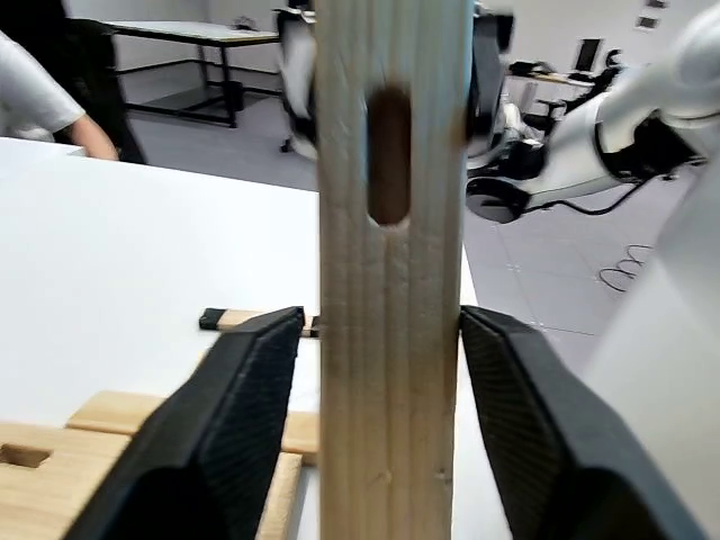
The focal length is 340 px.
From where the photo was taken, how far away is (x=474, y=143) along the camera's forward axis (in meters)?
0.094

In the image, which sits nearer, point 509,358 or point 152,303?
point 509,358

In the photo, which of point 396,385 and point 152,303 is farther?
point 152,303

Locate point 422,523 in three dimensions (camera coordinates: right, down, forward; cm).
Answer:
(1.5, 6.7, 9.9)

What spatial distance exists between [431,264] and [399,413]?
42 mm

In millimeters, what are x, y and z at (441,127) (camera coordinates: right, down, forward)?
(17, -40, 83)

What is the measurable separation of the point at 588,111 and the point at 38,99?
45.25 inches

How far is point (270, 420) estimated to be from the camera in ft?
0.245

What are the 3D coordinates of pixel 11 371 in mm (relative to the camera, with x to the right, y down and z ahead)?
(-325, 72, 304)

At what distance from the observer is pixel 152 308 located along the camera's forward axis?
388mm

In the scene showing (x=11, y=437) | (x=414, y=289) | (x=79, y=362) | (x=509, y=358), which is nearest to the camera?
(x=509, y=358)

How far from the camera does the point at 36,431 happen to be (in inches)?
9.65

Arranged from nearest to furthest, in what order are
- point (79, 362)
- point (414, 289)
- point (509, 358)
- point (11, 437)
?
point (509, 358)
point (414, 289)
point (11, 437)
point (79, 362)

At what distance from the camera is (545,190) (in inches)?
12.46

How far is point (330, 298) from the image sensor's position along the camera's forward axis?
0.089 metres

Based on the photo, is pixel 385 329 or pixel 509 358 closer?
pixel 509 358

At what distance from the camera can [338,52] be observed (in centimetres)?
8.1

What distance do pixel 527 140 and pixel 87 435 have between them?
1.396ft

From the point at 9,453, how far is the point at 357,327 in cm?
31.9

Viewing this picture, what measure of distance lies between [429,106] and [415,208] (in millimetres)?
24

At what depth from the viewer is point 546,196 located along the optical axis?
1.046ft

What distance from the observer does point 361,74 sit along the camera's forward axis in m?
0.081
